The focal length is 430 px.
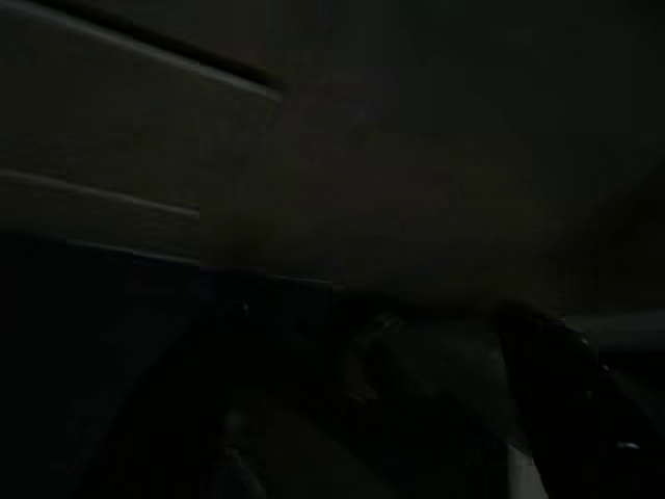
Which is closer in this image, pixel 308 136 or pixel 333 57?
pixel 333 57

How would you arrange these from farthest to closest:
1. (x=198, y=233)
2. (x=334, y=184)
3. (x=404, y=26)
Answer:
(x=198, y=233) > (x=334, y=184) > (x=404, y=26)

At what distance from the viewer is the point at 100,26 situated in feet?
0.745

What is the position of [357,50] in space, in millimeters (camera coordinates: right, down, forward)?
(11, -107, 229)

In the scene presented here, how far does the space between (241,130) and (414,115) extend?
0.409 ft

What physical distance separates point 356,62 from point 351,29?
0.92 inches

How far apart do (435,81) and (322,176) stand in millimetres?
144

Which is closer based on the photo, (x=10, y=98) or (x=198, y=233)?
(x=10, y=98)

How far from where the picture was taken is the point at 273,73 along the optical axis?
0.251 meters

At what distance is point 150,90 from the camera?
0.273 m

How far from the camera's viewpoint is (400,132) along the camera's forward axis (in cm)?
30.0

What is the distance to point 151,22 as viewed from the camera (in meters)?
0.222

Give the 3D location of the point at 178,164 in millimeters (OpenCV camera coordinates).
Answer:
(-139, -71, 365)

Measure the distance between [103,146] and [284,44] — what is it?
19.9 cm

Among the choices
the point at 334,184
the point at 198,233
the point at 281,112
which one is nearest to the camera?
the point at 281,112

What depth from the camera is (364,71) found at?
9.63 inches

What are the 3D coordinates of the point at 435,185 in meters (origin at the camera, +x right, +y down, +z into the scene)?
(0.086, -0.054, 0.374)

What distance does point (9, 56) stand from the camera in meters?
0.251

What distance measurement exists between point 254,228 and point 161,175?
14.0 centimetres

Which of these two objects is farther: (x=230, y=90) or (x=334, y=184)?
(x=334, y=184)

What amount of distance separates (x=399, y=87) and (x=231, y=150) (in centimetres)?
14.8

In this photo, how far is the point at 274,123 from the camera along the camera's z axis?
0.299 metres

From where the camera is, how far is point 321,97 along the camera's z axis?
0.881 feet
